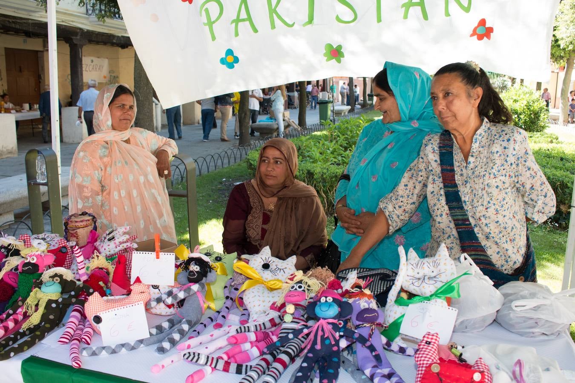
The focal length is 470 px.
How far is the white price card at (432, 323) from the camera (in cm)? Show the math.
Edge pixels: (404, 315), (454, 325)
Actual size ≈ 16.7 cm
Size in pixels = √((454 - 404)² + (325 - 315)²) = 51 px
Distance from the camera = focal length · actual size / size in pixels = 470 · 16.7 / 51 = 153.9 cm
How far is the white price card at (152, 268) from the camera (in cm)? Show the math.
Edge pixels: (131, 268), (175, 268)
Actual size ≈ 17.0 cm
Size in pixels = 175 - 131 = 44 px
Distance from the camera = focal length · actual size / size in pixels = 470 · 17.0 / 44 = 181.6 cm
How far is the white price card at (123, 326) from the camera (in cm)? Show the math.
Edge pixels: (99, 330), (146, 318)
Actual size ≈ 17.0 cm
Size in pixels = √((146 - 99)² + (330 - 318)²) = 49 px
Distance from the camera = focal length · actual size / size in pixels = 470 · 17.0 / 49 = 163.1 cm
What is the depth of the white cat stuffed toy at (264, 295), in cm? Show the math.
Edge pixels: (268, 245), (268, 317)
Actual size ≈ 28.3 cm
Size in pixels = 317 - 245 = 72 px
Distance from the camera = focal length · actual size / size in pixels = 470 · 28.3 / 72 = 184.7 cm
